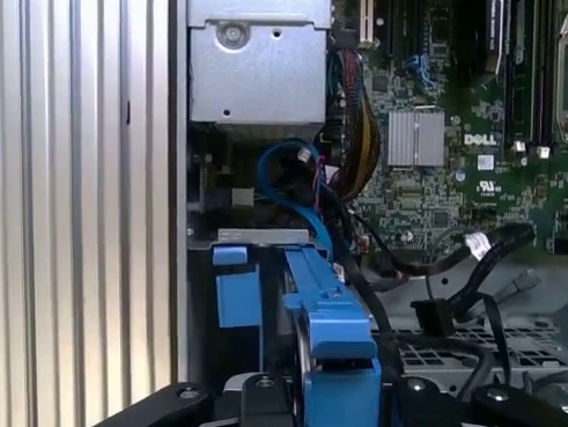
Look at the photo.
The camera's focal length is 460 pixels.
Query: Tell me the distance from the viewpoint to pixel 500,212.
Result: 14.4 inches
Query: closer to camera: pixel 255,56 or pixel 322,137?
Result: Pixel 255,56
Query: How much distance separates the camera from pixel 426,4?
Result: 13.8 inches
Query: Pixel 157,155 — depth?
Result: 15.0 inches
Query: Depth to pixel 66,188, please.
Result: 14.9 inches
